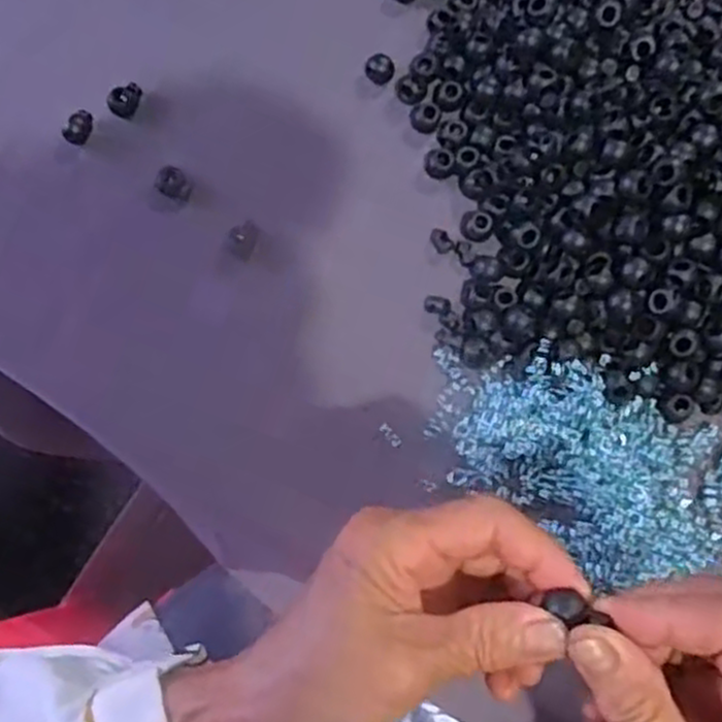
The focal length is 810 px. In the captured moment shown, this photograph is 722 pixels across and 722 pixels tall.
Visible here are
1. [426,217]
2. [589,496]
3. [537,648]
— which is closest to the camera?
[537,648]

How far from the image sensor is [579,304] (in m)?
0.404

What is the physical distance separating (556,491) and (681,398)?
0.079 metres

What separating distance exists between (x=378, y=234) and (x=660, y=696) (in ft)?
0.858

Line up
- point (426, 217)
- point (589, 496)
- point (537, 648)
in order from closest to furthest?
point (537, 648) → point (589, 496) → point (426, 217)

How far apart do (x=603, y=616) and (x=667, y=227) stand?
0.709 feet

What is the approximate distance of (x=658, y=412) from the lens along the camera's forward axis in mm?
406

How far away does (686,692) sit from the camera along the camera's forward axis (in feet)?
0.895

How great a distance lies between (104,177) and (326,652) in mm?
287

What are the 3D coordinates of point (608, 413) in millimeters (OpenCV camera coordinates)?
(119, 26, 397)

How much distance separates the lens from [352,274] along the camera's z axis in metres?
0.421

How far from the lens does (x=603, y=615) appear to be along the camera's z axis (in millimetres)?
258

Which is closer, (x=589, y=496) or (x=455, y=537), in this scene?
(x=455, y=537)

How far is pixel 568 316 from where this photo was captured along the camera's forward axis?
0.404 m

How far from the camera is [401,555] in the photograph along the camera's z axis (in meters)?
0.261

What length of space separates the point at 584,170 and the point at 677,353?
10.2 centimetres

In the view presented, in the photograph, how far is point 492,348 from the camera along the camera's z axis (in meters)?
0.408

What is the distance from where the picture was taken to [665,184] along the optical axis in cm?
39.6

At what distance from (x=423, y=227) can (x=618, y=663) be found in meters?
0.249

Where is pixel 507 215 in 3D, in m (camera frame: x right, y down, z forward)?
(0.076, -0.075, 0.428)

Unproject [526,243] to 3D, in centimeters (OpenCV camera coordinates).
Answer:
(8.2, -5.8, 41.3)

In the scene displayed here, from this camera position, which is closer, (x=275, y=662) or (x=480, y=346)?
(x=275, y=662)

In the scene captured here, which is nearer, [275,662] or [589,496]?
[275,662]
